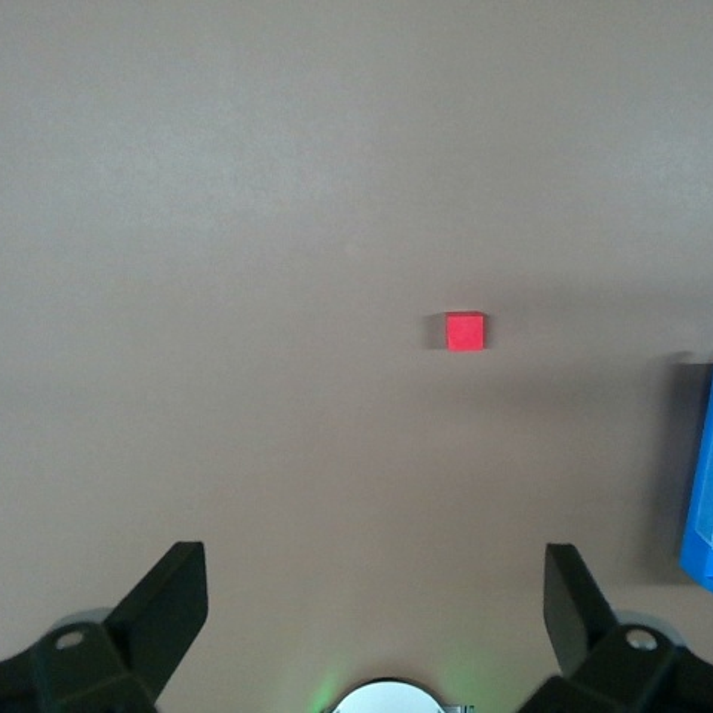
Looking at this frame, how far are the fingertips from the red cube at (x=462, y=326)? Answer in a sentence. The fingertips are 0.426 m from the red cube at (x=462, y=326).
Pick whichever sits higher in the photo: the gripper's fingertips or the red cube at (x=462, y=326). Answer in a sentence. The red cube at (x=462, y=326) is higher in the photo.
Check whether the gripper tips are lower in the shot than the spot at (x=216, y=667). No.
